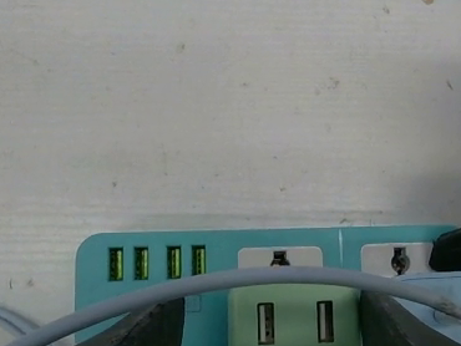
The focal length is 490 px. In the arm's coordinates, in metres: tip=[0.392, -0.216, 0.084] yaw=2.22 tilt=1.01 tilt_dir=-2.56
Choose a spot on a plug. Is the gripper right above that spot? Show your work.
Plug: pixel (282, 325)
Where the gripper would land: (272, 296)
Gap right in the picture ~ 0.003 m
Gap up in the picture ~ -0.008 m
Picture right, in the arm's axes = (cos(yaw), sin(yaw)) = (cos(2.22), sin(2.22)) = (-0.605, 0.797)
Picture up, in the arm's axes = (-sin(yaw), cos(yaw)) = (-0.797, -0.605)
Move = gap right * picture right + gap up * picture up = 0.003 * (-0.605, 0.797) + (-0.008) * (-0.797, -0.605) = (0.005, 0.007) m
Target = tip + move = (0.392, -0.216) + (0.005, 0.007) = (0.397, -0.209) m
Length of the move = sqrt(0.005**2 + 0.007**2) = 0.009 m
Lined up (within 0.02 m)? 0.009 < 0.02, so yes
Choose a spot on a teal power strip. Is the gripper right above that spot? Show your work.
Teal power strip: pixel (110, 259)
Where the gripper would land: (272, 296)
Gap right in the picture ~ -0.060 m
Gap up in the picture ~ 0.014 m
Picture right, in the arm's axes = (cos(yaw), sin(yaw)) = (cos(2.22), sin(2.22)) = (-0.605, 0.797)
Picture up, in the arm's axes = (-sin(yaw), cos(yaw)) = (-0.797, -0.605)
Move = gap right * picture right + gap up * picture up = -0.060 * (-0.605, 0.797) + 0.014 * (-0.797, -0.605) = (0.025, -0.056) m
Target = tip + move = (0.392, -0.216) + (0.025, -0.056) = (0.417, -0.272) m
Length of the move = sqrt(0.025**2 + (-0.056)**2) = 0.061 m
Lined up (within 0.02 m)? 0.061 >= 0.02, so no
